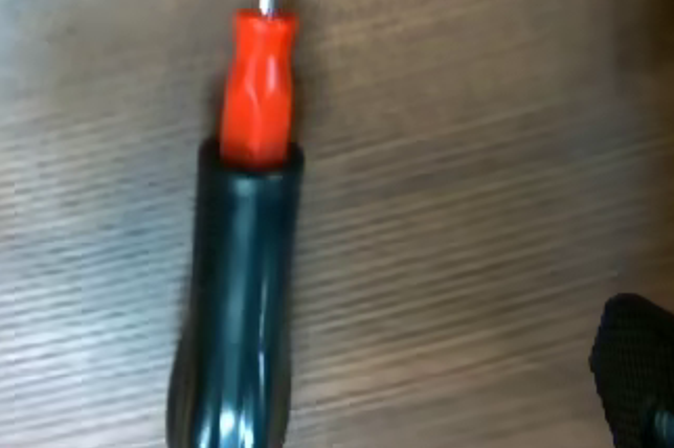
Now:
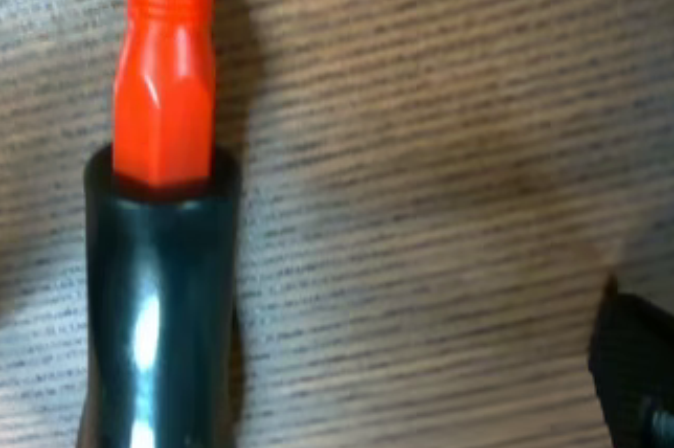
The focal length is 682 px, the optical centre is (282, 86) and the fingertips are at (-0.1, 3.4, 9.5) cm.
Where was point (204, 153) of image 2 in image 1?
[283, 145]
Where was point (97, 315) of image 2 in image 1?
[203, 254]
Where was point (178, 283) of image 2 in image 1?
[262, 234]
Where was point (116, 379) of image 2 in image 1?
[213, 304]
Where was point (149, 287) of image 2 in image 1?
[243, 232]
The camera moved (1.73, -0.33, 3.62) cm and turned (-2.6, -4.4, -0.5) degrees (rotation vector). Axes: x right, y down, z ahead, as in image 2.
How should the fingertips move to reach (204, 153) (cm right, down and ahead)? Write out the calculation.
Same point in image 1: (283, 145)
Lens distortion: small
Without the rotation = (283, 145) rotated by (2.6, 4.4, 0.5) degrees = (335, 114)
Disparity in x = 335 - 204 = 131 px
Pixels from centre = 335 - 282 = 53 px
Depth = (focal length × move right - pixels from centre × move ahead) / disparity = (682 × 1.73 - 53 × 3.62) / 131 = (1179.86 - 191.86) / 131 = 988 / 131 = 7.5 cm
Right of the camera = (x - centre x) × depth / focal length = (204 - 282) × 7.5 / 682 = -0.9 cm
Down from the camera = (y - centre y) × depth / focal length = (153 - 86) × 7.5 / 682 = 0.7 cm
Offset = (right, down, depth) - fingertips = (-0.9, 0.7, 7.5) - (-0.1, 3.4, 9.5) = (-0.8, -2.7, -2.0) cm
Would the fingertips close on that exact spot? no
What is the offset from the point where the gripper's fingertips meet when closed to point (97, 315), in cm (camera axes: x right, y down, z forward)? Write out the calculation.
Same point in image 1: (203, 254)
Lens distortion: small
Without the rotation = (203, 254) rotated by (2.6, 4.4, 0.5) degrees = (255, 220)
Disparity in x = 255 - 97 = 158 px
Pixels from centre = 255 - 282 = -27 px
Depth = (focal length × move right - pixels from centre × move ahead) / disparity = (682 × 1.73 - (-27) × 3.62) / 158 = (1179.86 - (-97.74)) / 158 = 1277.6 / 158 = 8.1 cm
Right of the camera = (x - centre x) × depth / focal length = (97 - 282) × 8.1 / 682 = -2.2 cm
Down from the camera = (y - centre y) × depth / focal length = (315 - 86) × 8.1 / 682 = 2.7 cm
Offset = (right, down, depth) - fingertips = (-2.2, 2.7, 8.1) - (-0.1, 3.4, 9.5) = (-2.1, -0.7, -1.4) cm
Would the fingertips close on that exact spot? maybe
